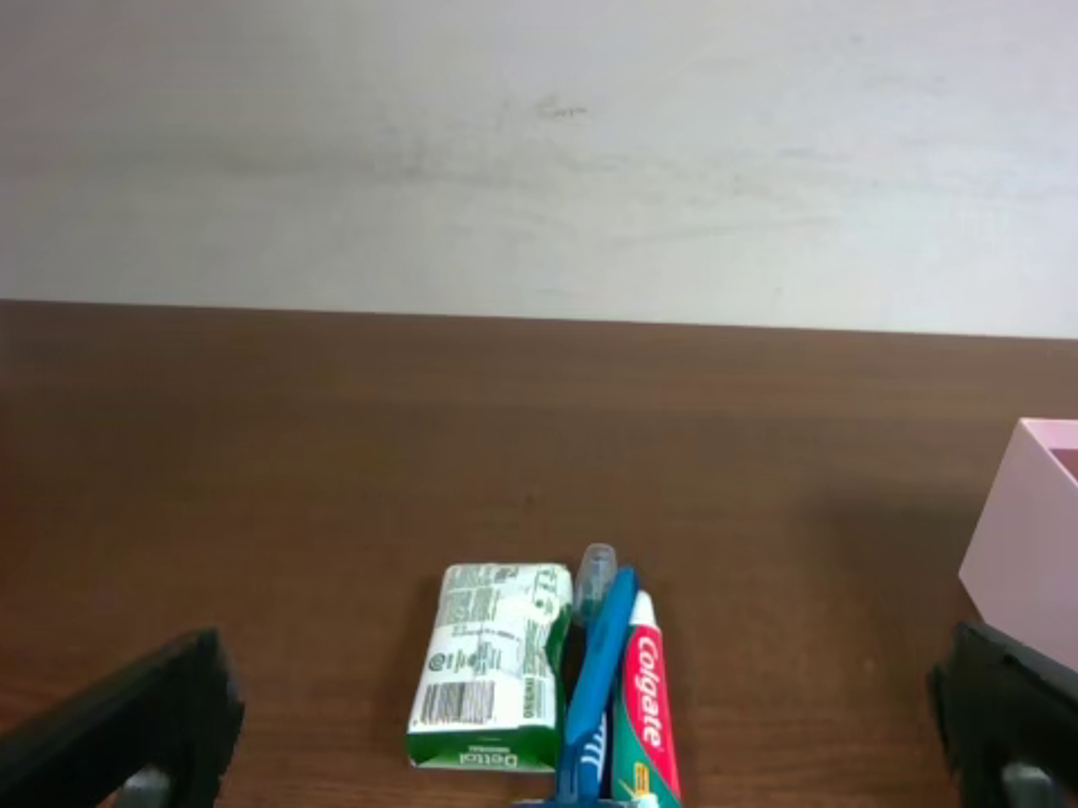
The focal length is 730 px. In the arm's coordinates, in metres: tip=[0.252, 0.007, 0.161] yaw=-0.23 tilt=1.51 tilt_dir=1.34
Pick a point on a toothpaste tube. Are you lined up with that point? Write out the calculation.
Toothpaste tube: pixel (643, 741)
Where the gripper would land if lowered straight down: below the image
Gap right in the image ≈ 0.023 m
Gap up in the image ≈ 0.099 m
Image right, in the arm's axes = (cos(yaw), sin(yaw)) = (cos(-0.23), sin(-0.23)) = (0.974, -0.228)
Image up, in the arm's axes = (-sin(yaw), cos(yaw)) = (0.228, 0.974)
Move = gap right × image right + gap up × image up = 0.023 × (0.974, -0.228) + 0.099 × (0.228, 0.974) = (0.045, 0.091) m
Target = tip + move = (0.252, 0.007) + (0.045, 0.091) = (0.297, 0.098) m
Distance to move = √(0.045² + 0.091²) = 0.102 m
Lined up (within 0.02 m)? 0.102 ≥ 0.02, so no
